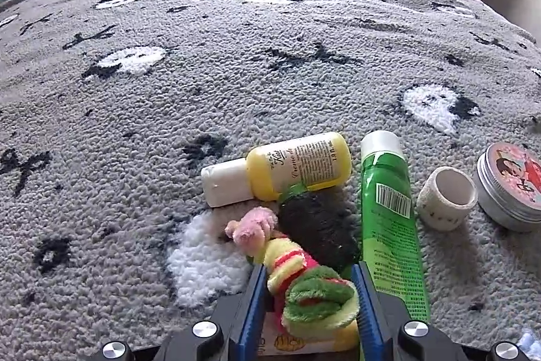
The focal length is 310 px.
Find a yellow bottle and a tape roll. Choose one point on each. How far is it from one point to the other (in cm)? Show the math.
Yellow bottle: at (296, 168), depth ≈ 15.9 cm
Tape roll: at (446, 197), depth ≈ 17.5 cm
Difference in the image plane ≈ 9.1 cm
Depth difference = 17.5 − 15.9 = 1.6 cm
Straight-line distance = √(difference in the image plane² + depth difference²) = √(9.1² + 1.6²) = 9.2 cm
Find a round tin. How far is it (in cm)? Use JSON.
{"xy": [518, 187], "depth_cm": 17.3}
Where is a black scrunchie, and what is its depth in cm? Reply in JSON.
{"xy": [319, 227], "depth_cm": 14.4}
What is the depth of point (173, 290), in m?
0.135
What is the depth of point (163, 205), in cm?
16.2
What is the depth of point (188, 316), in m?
0.128
